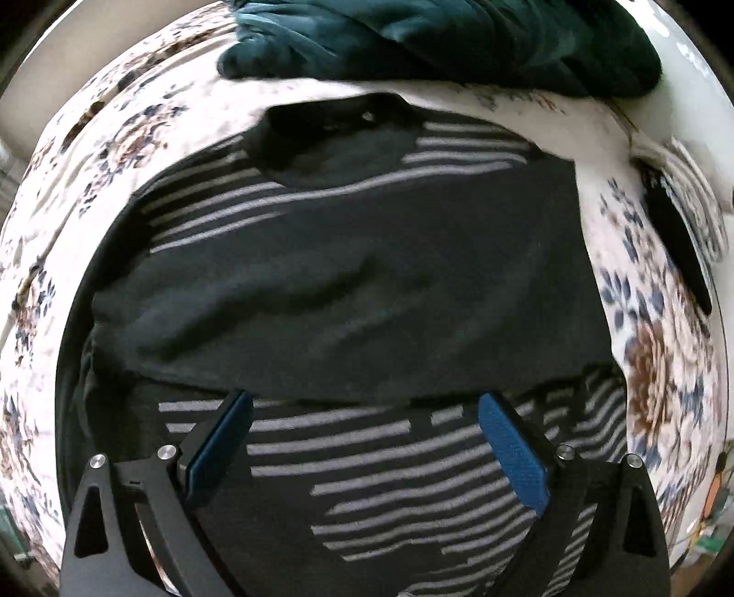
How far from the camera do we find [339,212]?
0.736ft

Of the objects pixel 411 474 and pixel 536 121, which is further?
pixel 536 121

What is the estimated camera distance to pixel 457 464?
0.184 metres

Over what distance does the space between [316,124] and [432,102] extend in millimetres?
148

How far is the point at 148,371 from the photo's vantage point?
0.187 m

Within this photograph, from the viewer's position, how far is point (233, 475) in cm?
18.1

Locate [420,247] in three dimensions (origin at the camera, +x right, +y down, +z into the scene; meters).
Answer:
(0.044, -0.049, 0.216)

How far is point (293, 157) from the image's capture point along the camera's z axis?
0.785 ft

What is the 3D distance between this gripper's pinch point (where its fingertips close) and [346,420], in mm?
78

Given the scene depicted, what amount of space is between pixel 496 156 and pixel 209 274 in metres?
0.301

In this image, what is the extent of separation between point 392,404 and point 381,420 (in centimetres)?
1.5

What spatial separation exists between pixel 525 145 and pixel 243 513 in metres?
0.463

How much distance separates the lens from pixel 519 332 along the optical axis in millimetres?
197

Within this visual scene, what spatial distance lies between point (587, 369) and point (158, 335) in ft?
1.235

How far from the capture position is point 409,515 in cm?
17.6

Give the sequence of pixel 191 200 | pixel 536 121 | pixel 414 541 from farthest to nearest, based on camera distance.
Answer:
1. pixel 536 121
2. pixel 191 200
3. pixel 414 541

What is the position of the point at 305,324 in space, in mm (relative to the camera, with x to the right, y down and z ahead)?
(-43, 11, 201)

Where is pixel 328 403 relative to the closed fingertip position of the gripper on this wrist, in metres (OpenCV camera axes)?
(-0.027, 0.031, 0.066)

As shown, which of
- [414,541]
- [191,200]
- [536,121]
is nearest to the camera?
[414,541]

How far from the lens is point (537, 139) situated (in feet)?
0.880

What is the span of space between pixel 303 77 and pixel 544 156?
31.8 cm

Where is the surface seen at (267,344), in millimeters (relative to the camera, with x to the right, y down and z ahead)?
(-72, 26, 197)

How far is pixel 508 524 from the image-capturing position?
0.560 ft

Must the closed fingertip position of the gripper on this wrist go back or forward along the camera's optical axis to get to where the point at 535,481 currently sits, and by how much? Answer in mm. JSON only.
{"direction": "back", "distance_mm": 72}

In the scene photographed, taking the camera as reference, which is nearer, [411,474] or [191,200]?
[411,474]

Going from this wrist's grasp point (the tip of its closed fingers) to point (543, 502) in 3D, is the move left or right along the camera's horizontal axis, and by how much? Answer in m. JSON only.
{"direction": "right", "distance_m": 0.045}
